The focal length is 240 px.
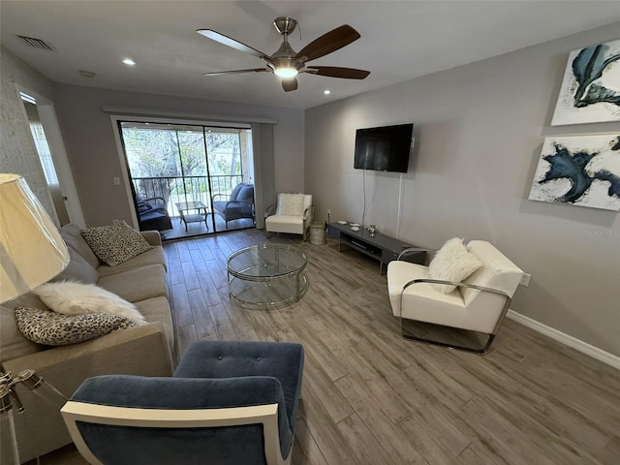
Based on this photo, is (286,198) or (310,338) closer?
(310,338)

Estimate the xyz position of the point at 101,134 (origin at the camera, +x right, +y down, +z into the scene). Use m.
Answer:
(-3.13, -1.47, 3.63)

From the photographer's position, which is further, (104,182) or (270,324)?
(104,182)

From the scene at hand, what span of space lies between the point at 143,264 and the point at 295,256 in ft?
5.52

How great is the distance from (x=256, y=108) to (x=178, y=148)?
1.63 m

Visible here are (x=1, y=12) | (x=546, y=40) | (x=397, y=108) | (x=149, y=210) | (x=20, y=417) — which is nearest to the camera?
(x=20, y=417)

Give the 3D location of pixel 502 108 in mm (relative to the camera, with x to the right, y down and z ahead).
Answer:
(1812, -1164, 2283)

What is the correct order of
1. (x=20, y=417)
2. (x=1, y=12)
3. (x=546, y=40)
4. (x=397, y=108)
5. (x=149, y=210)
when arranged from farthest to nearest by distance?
1. (x=149, y=210)
2. (x=397, y=108)
3. (x=546, y=40)
4. (x=1, y=12)
5. (x=20, y=417)

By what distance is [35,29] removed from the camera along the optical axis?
1.88 m

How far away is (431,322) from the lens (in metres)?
2.04

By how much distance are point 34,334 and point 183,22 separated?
85.0 inches

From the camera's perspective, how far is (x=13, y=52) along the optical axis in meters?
2.29

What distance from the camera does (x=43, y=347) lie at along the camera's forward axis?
118 centimetres

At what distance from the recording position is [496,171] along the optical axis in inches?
94.1

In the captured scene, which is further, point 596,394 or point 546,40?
point 546,40

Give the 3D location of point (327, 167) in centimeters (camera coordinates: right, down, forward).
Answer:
(35, -126, 468)

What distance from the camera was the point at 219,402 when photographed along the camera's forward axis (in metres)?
0.65

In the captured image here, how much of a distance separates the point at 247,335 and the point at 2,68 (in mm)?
3145

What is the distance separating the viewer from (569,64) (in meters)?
1.87

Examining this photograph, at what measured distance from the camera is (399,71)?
9.08ft

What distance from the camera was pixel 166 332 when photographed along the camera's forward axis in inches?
58.1

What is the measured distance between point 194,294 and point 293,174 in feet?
11.1

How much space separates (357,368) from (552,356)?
1.61 meters
